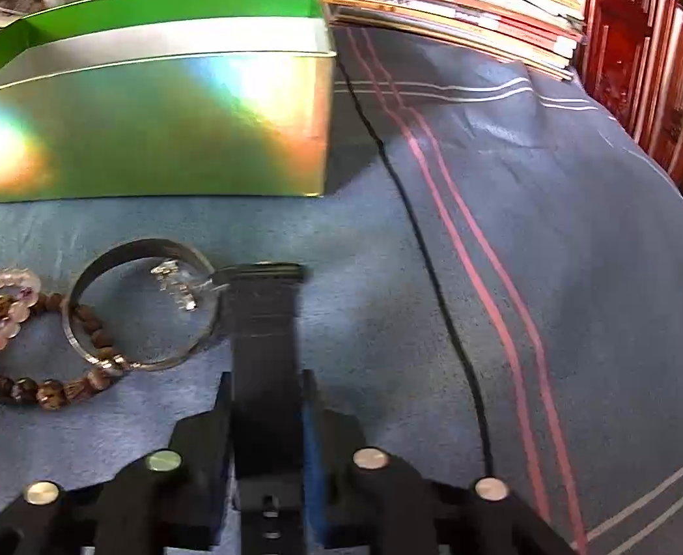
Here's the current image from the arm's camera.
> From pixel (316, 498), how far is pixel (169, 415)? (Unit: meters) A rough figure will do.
0.07 m.
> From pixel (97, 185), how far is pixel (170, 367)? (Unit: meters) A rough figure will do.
0.11 m.
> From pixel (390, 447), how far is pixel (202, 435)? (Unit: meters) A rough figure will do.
0.06 m.
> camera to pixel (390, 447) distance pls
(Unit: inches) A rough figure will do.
5 in.
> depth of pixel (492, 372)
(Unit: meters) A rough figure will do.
0.14 m.
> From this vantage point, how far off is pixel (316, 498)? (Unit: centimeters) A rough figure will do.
7 cm.
